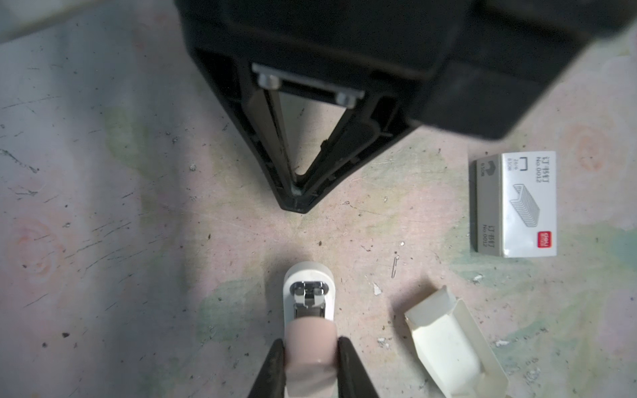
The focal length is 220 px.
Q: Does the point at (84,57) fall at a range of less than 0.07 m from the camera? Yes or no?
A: no
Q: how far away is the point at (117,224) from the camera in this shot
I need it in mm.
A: approx. 138 mm
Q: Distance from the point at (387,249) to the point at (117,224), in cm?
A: approx. 17.2 cm
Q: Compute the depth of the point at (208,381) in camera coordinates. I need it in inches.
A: approx. 5.3 in
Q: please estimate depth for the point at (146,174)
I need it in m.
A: approx. 0.140 m
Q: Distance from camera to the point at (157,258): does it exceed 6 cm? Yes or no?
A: yes
